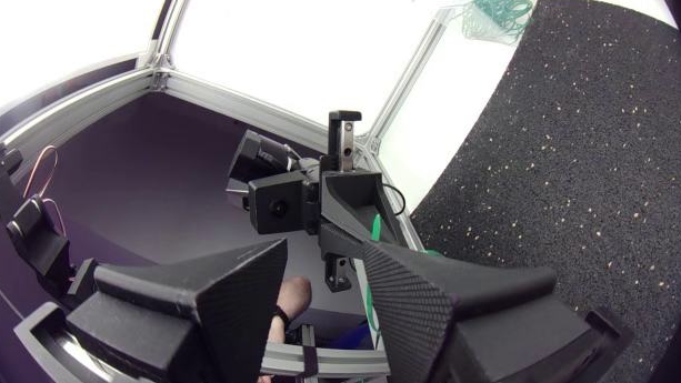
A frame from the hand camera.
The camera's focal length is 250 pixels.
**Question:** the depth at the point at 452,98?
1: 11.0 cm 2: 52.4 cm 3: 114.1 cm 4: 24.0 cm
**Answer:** 2

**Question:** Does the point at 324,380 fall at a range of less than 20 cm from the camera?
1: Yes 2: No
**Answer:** 2

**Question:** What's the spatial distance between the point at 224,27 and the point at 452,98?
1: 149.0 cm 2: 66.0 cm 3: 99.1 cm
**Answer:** 2

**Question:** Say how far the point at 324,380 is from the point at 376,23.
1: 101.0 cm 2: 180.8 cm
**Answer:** 1

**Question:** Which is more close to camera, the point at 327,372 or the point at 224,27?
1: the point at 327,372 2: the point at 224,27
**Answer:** 1

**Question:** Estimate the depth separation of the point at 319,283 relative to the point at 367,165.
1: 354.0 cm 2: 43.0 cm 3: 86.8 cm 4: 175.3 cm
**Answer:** 3

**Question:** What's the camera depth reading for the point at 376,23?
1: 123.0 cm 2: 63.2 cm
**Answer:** 2

